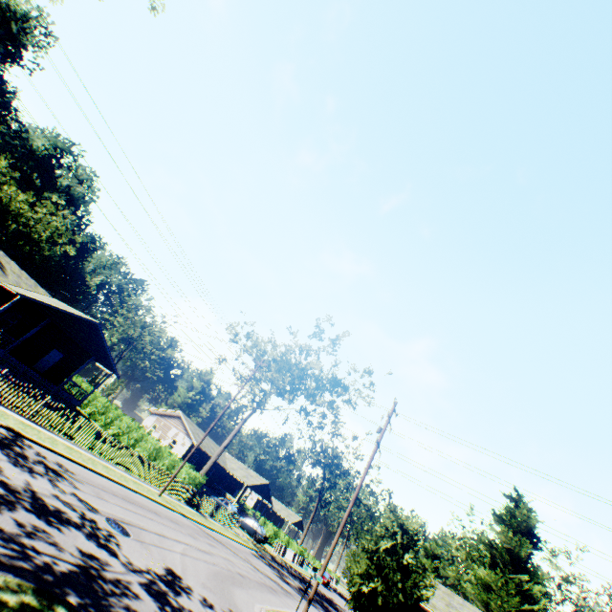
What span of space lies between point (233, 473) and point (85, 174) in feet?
267

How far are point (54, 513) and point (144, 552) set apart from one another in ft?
11.9

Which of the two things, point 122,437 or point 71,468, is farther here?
point 122,437

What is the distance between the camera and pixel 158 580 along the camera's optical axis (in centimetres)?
909

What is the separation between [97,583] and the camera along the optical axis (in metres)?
6.84

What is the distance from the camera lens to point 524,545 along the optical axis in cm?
3159

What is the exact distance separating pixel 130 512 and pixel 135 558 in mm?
4822

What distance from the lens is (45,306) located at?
23.8 meters

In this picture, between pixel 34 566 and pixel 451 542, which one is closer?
pixel 34 566

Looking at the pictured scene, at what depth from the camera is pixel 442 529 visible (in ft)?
245

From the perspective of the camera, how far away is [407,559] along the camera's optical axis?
14180mm

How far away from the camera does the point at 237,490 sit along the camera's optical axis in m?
53.1

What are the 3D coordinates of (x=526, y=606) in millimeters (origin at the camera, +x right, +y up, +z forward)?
(20720, -28271, 28766)

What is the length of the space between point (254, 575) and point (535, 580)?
98.4 feet

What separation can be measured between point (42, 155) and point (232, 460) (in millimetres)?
74483

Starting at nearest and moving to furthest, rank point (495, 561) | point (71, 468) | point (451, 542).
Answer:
point (71, 468)
point (495, 561)
point (451, 542)

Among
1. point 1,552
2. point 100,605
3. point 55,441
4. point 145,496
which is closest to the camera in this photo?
point 1,552

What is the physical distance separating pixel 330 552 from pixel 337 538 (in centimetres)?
62

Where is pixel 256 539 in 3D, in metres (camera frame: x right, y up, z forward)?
(-6.09, -28.89, 37.81)

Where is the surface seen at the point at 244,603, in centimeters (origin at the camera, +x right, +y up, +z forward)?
(-257, -1240, 1273)

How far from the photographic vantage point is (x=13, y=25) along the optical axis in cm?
4381

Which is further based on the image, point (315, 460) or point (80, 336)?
point (315, 460)

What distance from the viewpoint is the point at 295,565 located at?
43.5 meters
